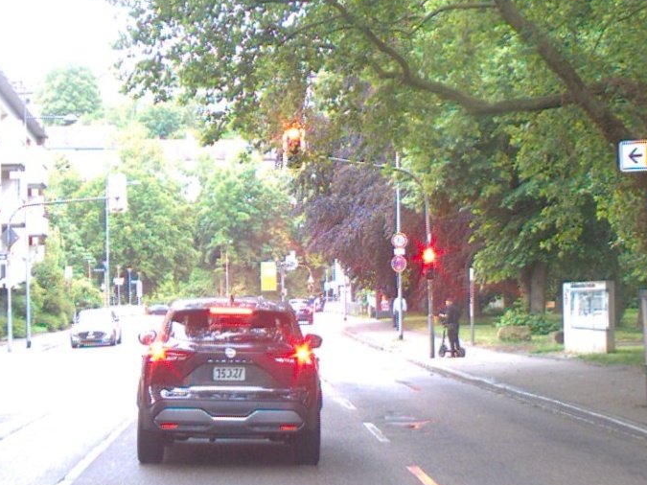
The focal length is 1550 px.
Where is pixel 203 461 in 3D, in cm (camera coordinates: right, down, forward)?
(-119, 207, 1530)

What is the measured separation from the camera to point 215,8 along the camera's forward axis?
3141cm

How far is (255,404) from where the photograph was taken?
569 inches

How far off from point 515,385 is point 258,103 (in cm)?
1219

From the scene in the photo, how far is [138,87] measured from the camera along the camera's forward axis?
32513 millimetres

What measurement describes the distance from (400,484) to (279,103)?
25810 millimetres

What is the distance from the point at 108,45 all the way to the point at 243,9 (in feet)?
10.1

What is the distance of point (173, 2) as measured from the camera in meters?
32.3

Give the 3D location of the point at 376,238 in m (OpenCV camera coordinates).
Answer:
(2.49, -0.20, 74.11)

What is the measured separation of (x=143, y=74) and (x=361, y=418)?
40.9 feet

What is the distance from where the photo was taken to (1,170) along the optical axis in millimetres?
74208

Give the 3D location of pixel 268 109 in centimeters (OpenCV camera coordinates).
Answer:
(-136, -313, 3851)

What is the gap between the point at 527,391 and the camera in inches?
1095

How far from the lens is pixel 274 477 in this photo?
562 inches

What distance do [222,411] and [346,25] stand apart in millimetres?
21270

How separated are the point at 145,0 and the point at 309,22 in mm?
6465

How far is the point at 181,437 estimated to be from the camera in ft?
48.2

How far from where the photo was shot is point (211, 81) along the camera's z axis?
3448cm
